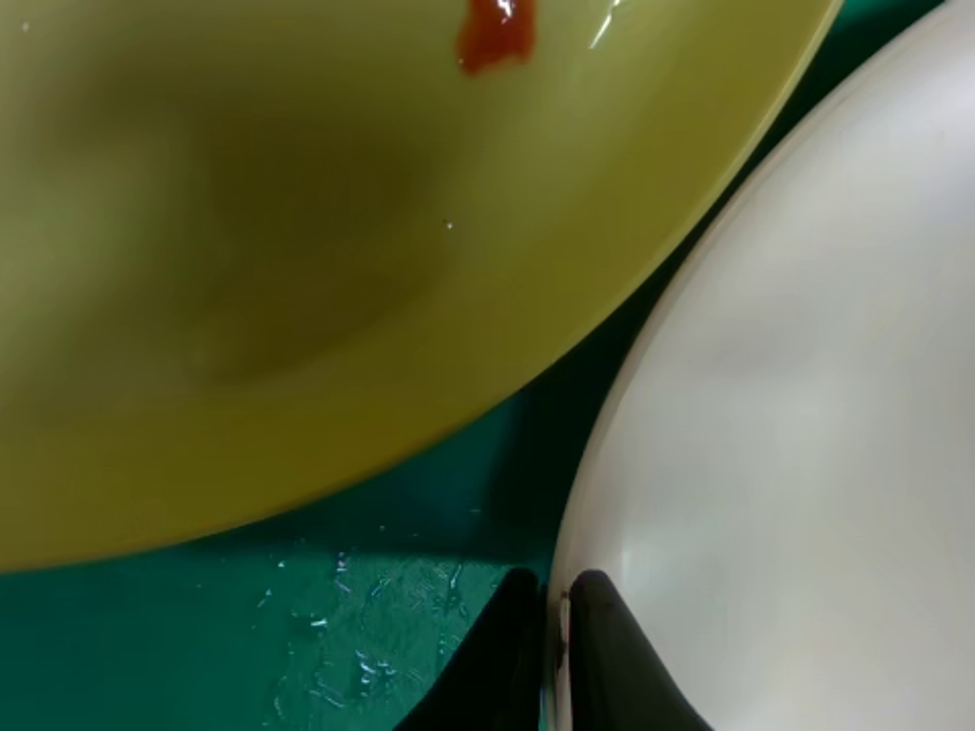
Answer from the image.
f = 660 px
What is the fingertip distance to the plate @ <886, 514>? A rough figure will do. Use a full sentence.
The gap between the jaw tips and the plate @ <886, 514> is about 7 cm.
